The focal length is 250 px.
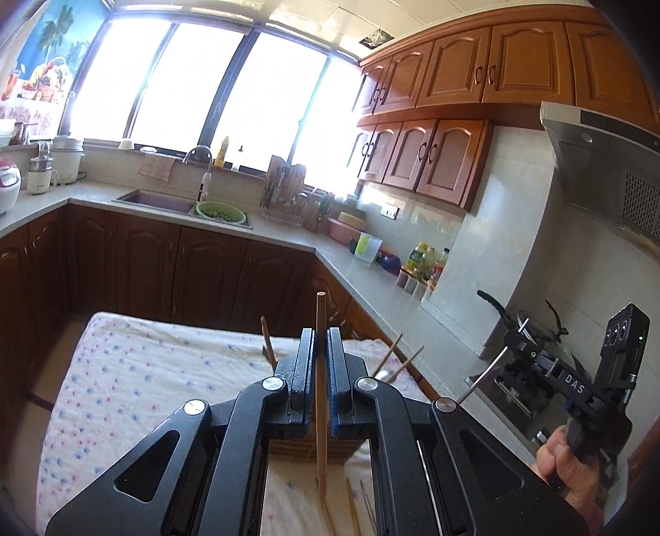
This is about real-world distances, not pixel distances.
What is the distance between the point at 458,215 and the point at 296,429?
1.268 meters

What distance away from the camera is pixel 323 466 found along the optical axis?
0.477ft

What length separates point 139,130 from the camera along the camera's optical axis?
133.8 cm

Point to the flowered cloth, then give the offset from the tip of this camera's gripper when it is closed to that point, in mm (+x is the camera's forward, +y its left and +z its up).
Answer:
(136, 371), offset (214, 323, -146)

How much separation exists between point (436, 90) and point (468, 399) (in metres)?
1.255

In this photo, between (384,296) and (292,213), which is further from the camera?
(292,213)

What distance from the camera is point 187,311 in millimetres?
1281

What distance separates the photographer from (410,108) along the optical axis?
1.057 metres

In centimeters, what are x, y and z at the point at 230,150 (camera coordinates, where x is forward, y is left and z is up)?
(159.7, 61.7, 85.4)

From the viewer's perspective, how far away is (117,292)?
108.0 centimetres

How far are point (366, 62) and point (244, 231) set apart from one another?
64.36 inches

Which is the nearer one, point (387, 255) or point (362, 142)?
point (387, 255)

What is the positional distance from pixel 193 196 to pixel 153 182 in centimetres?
31.2

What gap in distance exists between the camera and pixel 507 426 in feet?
1.325

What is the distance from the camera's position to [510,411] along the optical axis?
18.01 inches

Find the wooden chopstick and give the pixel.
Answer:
(321, 371)

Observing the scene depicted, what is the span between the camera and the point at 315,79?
1622 millimetres

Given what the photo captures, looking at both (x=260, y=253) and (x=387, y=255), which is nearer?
(x=260, y=253)

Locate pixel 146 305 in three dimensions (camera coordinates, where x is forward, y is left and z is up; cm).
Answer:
(117.5, 94.7, -19.2)
